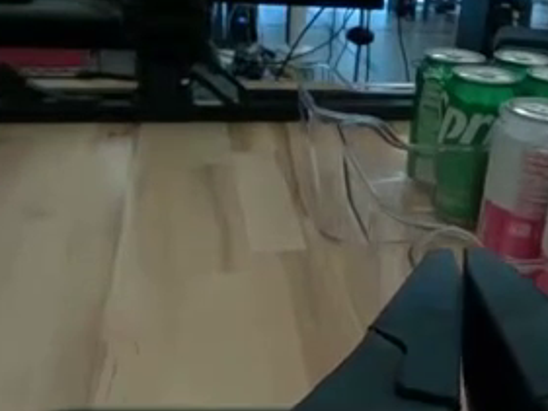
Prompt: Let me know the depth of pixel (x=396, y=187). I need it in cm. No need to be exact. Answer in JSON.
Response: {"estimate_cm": 58}

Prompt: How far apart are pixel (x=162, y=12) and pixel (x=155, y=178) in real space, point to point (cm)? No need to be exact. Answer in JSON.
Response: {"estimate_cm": 19}

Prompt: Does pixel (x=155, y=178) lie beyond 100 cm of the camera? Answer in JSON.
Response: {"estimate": false}

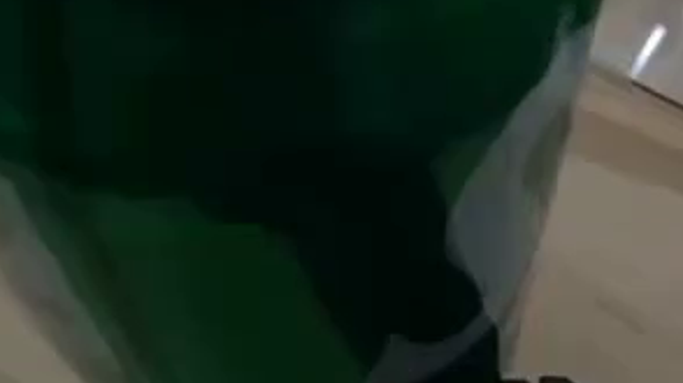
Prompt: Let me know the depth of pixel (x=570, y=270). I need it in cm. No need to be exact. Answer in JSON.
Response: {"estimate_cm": 17}

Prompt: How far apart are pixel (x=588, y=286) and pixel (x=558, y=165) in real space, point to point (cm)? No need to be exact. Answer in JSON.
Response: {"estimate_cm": 4}

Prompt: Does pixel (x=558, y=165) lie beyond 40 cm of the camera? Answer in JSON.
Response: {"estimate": false}

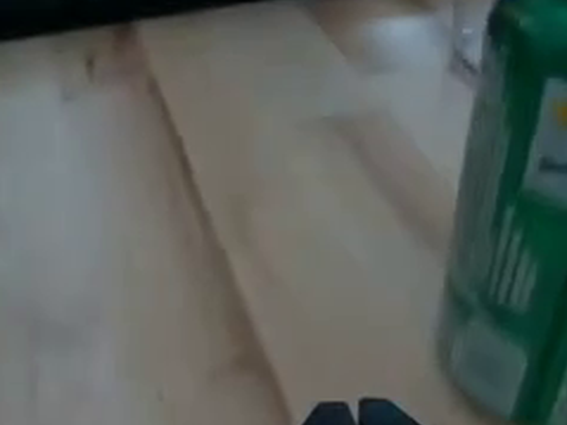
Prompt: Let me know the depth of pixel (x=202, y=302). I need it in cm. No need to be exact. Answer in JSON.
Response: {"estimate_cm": 25}

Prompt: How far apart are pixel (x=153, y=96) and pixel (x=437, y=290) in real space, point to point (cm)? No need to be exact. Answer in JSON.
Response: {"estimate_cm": 17}

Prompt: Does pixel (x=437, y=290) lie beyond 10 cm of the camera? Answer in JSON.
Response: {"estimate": true}

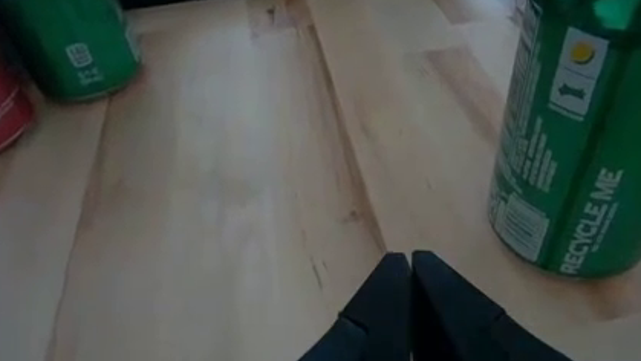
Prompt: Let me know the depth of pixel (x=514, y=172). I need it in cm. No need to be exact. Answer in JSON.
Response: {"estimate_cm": 18}

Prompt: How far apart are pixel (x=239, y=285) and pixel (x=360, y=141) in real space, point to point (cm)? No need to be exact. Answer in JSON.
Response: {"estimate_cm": 10}

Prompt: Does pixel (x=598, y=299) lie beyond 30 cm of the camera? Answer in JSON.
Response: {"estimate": false}

